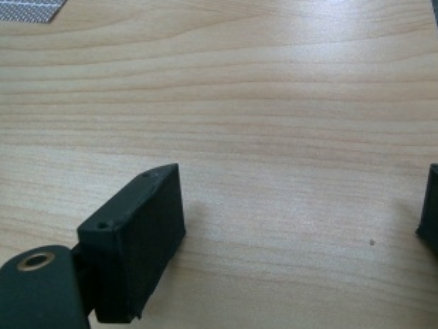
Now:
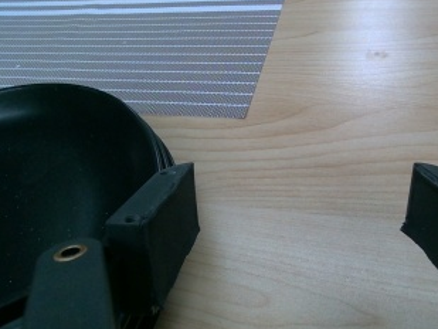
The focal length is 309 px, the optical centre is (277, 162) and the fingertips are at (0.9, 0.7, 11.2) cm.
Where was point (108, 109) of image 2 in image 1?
out of view
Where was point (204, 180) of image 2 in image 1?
out of view
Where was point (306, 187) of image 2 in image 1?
[108, 117]
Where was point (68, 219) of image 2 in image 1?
out of view
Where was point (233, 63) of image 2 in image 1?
out of view
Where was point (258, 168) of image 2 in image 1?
[48, 89]
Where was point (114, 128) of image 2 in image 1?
out of view
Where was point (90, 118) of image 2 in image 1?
out of view
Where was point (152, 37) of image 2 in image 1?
out of view
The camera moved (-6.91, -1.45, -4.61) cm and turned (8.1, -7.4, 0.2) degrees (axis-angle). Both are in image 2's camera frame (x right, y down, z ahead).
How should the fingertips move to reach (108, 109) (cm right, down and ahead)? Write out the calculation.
Same point in image 1: out of view, so can't triangulate
Estimated depth: about 18.8 cm
Right of the camera = (x - centre x) * depth / focal length = (108 - 277) * 18.8 / 309 = -10.3 cm
Down from the camera = (y - centre y) * depth / focal length = (109 - 162) * 18.8 / 309 = -3.2 cm
Offset = (right, down, depth) - fingertips = (-10.3, -3.2, 18.8) - (0.9, 0.7, 11.2) = (-11.2, -3.9, 7.6) cm
Between the fingers? no
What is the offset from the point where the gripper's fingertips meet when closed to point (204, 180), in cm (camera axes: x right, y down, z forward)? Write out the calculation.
Same point in image 1: out of view, so can't triangulate
Estimated depth: about 19.1 cm
Right of the camera = (x - centre x) * depth / focal length = (204 - 277) * 19.1 / 309 = -4.5 cm
Down from the camera = (y - centre y) * depth / focal length = (180 - 162) * 19.1 / 309 = 1.1 cm
Offset = (right, down, depth) - fingertips = (-4.5, 1.1, 19.1) - (0.9, 0.7, 11.2) = (-5.4, 0.4, 7.9) cm
Between the fingers? no
